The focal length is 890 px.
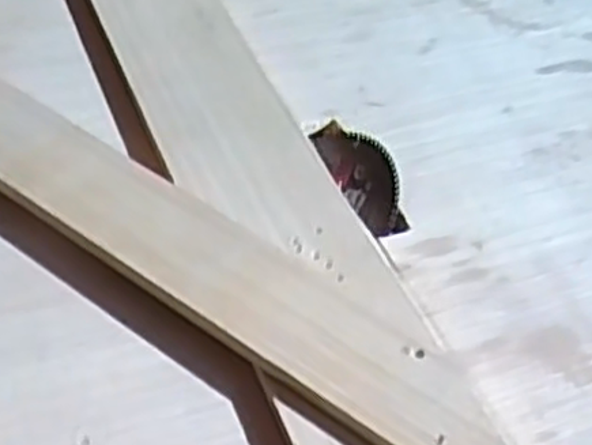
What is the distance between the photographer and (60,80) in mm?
986

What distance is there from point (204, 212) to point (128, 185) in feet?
0.248

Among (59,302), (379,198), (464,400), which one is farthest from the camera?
(379,198)

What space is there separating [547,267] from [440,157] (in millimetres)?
178

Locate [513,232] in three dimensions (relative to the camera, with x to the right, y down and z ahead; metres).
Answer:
(0.214, 0.009, 0.872)

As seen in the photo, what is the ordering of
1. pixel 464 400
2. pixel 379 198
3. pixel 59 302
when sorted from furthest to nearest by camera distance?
1. pixel 379 198
2. pixel 59 302
3. pixel 464 400

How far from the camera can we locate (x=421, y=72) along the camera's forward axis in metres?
1.052

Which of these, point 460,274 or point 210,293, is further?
point 460,274

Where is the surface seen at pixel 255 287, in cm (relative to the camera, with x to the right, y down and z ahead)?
(-3.4, 5.5, 75.5)

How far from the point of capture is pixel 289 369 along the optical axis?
2.267ft

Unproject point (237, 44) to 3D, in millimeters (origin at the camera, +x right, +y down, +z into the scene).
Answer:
(-68, -206, 1025)

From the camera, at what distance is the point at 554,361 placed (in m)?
0.766

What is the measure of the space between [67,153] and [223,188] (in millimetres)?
150

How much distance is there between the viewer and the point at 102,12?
104.4cm

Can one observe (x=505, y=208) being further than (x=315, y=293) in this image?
Yes

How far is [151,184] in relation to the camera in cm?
83.3

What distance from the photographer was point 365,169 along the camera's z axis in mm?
917

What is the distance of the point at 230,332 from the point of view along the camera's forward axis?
2.323 feet

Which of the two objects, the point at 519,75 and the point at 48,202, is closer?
the point at 48,202

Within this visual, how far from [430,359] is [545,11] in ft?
2.137

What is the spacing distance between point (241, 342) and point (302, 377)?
0.185ft

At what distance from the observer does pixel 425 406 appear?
683 mm

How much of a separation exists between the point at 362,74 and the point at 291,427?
1.656 feet
